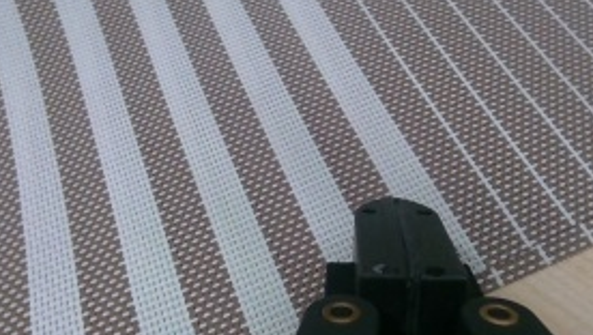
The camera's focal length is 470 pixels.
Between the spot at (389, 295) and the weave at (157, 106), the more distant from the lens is the weave at (157, 106).
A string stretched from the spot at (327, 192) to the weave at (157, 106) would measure 2.4 inches.
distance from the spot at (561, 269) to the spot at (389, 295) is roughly 2.3 inches
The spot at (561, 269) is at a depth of 4.1 inches.
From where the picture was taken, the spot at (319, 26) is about 6.1 inches away.
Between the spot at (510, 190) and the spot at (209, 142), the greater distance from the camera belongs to the spot at (209, 142).
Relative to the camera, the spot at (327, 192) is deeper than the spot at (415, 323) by 2.1 inches.
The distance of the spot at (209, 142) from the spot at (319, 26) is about 2.1 inches.
